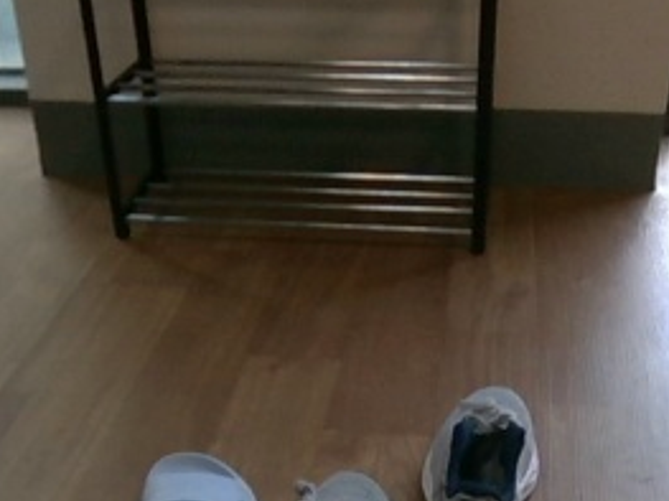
Input: Depth reading at the spot at (517,441)? Reply in plain English.
Output: The spot at (517,441) sits 31.2 inches from the camera.
Input: Quick sanity check: the spot at (362,487) more than 62 inches out from the camera?
Output: nope
Input: So how far away from us is the spot at (438,80) in this picture? Reply in plain English.
Output: The spot at (438,80) lies at roughly 60.4 inches from the camera.
Input: In this image, is the spot at (72,400) over 29 inches away from the camera?
Output: yep
Input: For this photo, is the spot at (242,308) or the spot at (662,494) closer to the camera? Reply in plain English.
Output: Of the two, the spot at (242,308) and the spot at (662,494), the one nearest the camera is the spot at (662,494).
